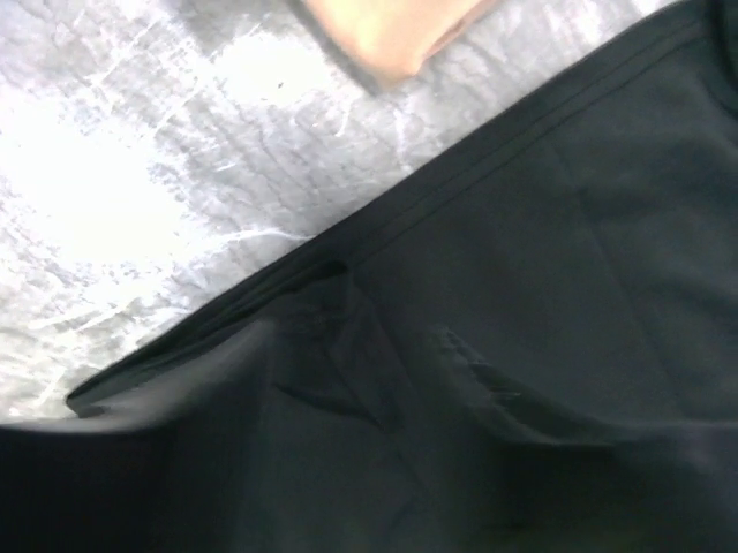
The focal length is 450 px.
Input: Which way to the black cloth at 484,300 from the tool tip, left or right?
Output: Right
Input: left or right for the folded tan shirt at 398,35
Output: Right
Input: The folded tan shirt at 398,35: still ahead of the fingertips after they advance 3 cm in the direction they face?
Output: Yes
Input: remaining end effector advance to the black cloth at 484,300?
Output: 4.4 cm
